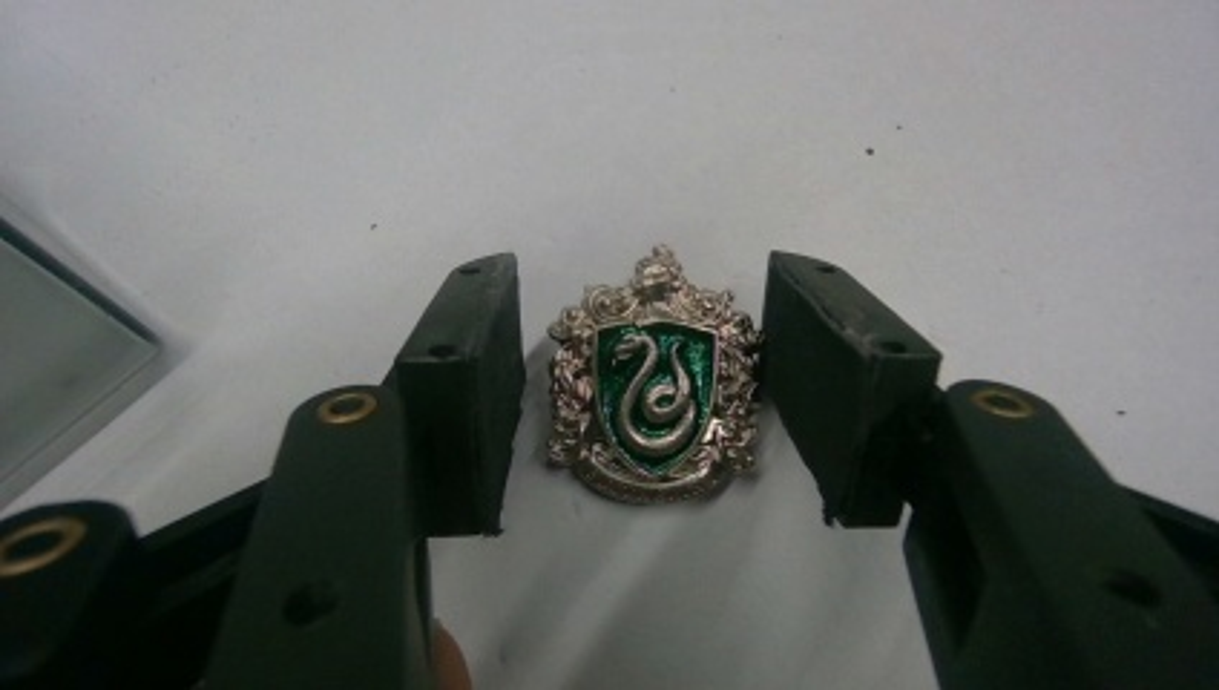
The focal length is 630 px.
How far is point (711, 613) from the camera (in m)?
0.093
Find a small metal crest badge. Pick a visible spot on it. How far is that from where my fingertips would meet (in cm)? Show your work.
Where the fingertips would meet: pixel (637, 318), depth ≈ 10.8 cm
Small metal crest badge: pixel (654, 363), depth ≈ 9.7 cm
Ahead = object depth - fingertip depth = 9.7 - 10.8 = -1.1 cm
Right of the fingertips ≈ 0.2 cm
Down from the fingertips ≈ 0.7 cm
Straight-line distance = sqrt(ahead^2 + right^2 + down^2) = sqrt((-1.1)^2 + 0.2^2 + 0.7^2) = 1.3 cm
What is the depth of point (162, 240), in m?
0.118
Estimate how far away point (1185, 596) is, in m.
0.047
